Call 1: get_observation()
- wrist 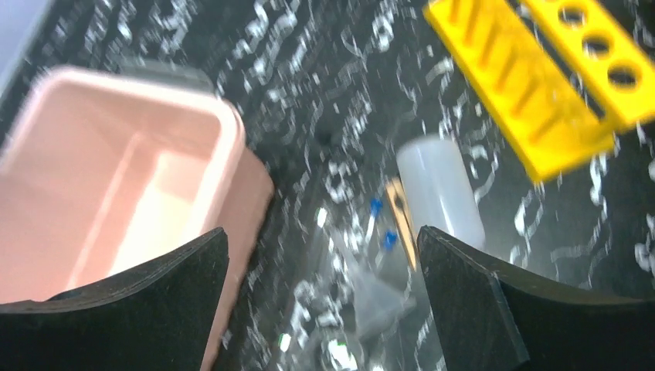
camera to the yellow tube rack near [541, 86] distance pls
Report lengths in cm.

32.8

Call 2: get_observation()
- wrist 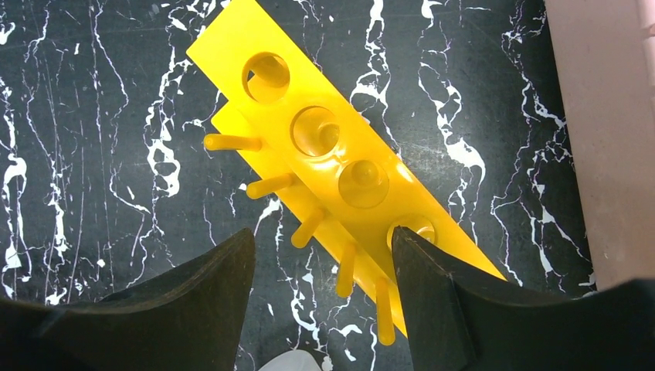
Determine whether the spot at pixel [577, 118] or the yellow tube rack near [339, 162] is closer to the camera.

yellow tube rack near [339, 162]

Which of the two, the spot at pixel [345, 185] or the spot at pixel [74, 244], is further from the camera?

spot at pixel [74, 244]

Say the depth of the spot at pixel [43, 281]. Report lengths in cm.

27.5

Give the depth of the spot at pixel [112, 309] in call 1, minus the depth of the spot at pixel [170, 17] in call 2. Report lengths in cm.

-17.1

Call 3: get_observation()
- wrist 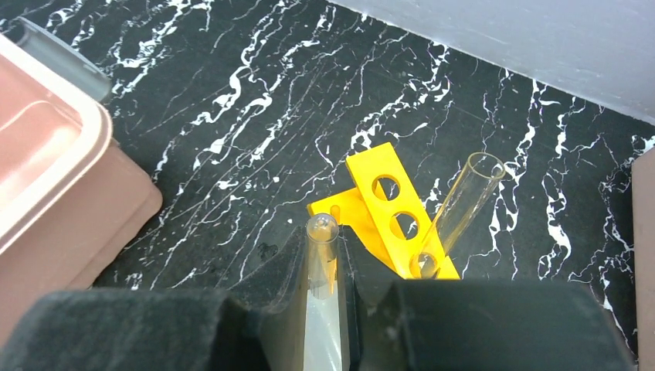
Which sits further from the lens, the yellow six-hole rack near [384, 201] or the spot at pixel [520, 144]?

spot at pixel [520, 144]

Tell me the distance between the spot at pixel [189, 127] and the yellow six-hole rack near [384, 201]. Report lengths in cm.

25.4

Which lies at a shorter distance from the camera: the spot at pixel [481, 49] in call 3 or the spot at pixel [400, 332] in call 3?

spot at pixel [400, 332] in call 3

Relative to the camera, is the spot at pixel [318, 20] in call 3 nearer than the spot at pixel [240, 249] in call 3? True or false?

false

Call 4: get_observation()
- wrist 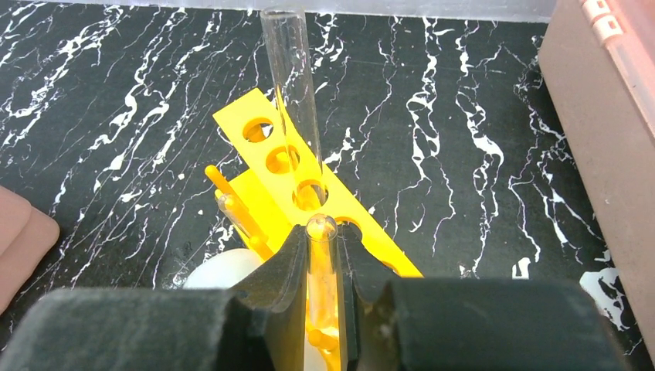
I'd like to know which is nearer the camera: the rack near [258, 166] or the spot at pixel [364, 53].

rack near [258, 166]

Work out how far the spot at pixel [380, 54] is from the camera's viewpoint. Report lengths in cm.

37.2

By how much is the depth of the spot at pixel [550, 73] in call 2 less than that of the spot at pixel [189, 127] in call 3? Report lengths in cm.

16.8

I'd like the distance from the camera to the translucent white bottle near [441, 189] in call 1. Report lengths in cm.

29.0

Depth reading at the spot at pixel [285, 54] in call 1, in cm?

42.7

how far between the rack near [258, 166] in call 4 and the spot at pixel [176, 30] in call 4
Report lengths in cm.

34.2

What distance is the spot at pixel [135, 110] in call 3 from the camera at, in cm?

39.4

